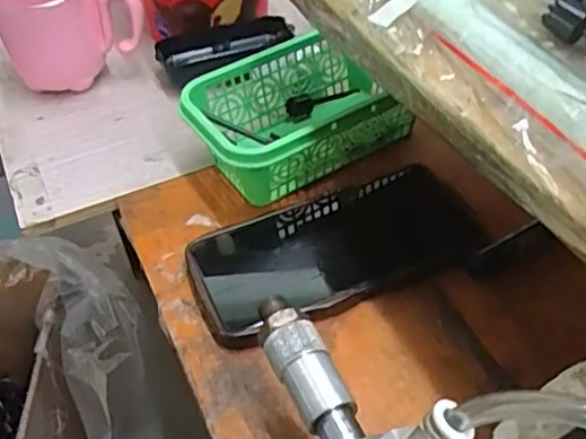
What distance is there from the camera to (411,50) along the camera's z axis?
29.4cm

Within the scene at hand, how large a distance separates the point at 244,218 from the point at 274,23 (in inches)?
8.51

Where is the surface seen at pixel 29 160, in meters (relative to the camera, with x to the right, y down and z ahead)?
(-0.191, -0.043, 0.464)

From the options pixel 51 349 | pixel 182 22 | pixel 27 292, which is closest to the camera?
pixel 182 22

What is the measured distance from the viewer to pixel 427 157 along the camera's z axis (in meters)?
0.437

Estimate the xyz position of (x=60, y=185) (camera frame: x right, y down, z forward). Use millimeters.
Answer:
(-162, -24, 446)

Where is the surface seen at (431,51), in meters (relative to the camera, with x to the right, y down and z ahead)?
(0.060, -0.073, 0.289)

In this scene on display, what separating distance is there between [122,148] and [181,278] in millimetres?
139

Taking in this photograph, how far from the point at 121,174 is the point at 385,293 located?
20.6 centimetres

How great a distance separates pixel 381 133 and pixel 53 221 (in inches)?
8.94

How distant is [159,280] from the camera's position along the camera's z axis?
1.265 ft

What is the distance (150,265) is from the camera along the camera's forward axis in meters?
0.393

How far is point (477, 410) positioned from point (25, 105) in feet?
1.438

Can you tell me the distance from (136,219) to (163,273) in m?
0.050

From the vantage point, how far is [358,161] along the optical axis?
440mm

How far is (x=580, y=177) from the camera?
22.0 centimetres

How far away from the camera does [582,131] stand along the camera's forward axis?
226 millimetres

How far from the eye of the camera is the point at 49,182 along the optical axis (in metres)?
0.451

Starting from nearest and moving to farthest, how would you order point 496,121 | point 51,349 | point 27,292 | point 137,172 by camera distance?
point 496,121, point 137,172, point 51,349, point 27,292

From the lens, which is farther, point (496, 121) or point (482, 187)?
point (482, 187)

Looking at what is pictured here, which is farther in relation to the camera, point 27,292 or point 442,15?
point 27,292

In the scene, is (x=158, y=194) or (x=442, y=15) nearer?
(x=442, y=15)

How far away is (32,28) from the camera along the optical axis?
19.37 inches
